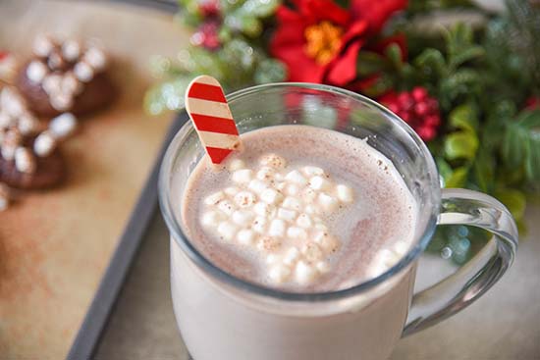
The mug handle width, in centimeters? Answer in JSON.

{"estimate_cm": 2.8}

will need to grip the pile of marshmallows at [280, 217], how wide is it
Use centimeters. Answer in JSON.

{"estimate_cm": 4.3}

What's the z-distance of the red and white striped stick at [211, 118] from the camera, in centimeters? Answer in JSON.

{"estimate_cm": 37.6}

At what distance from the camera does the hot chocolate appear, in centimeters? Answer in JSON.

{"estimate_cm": 36.8}

